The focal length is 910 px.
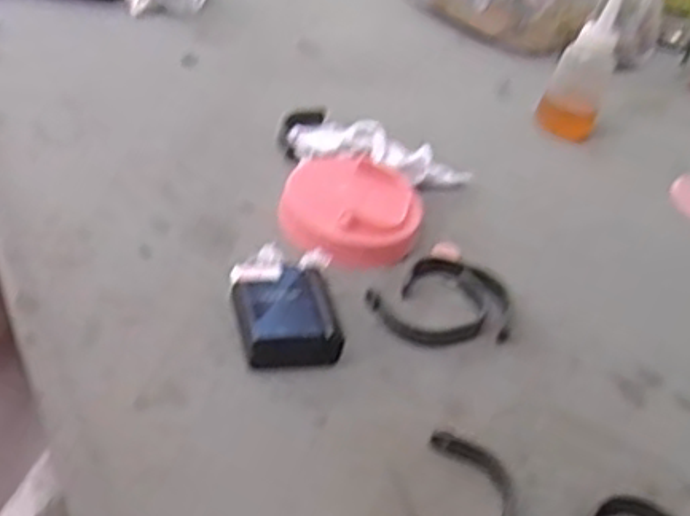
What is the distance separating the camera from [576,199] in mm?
710

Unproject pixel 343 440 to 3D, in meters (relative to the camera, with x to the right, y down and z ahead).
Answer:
(-0.001, 0.097, 0.485)

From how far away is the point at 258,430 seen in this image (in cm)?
47.9

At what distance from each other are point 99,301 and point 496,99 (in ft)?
1.37

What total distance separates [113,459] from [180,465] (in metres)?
0.03

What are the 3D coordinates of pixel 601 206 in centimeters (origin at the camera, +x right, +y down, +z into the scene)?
(19.9, -4.0, 71.1)

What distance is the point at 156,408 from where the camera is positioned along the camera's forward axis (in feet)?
1.57

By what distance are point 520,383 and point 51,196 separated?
32.2cm

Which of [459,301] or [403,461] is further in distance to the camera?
[459,301]

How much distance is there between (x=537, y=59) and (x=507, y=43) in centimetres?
3.3

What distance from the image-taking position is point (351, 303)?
56.0 centimetres

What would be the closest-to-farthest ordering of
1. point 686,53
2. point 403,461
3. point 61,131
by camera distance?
point 403,461
point 61,131
point 686,53

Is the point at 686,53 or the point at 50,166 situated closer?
the point at 50,166

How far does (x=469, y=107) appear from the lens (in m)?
0.78

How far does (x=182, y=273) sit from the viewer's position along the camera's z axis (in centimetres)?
55.5

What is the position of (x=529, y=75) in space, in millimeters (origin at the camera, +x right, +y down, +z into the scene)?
(169, -167, 841)

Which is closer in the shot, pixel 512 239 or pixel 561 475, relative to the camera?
pixel 561 475

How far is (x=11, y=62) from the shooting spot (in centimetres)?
69.6

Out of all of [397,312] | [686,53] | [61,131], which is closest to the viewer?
[397,312]

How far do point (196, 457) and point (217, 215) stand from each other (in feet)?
0.64

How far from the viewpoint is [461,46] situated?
2.808 feet

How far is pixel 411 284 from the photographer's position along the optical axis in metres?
0.58

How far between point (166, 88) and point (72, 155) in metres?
0.11
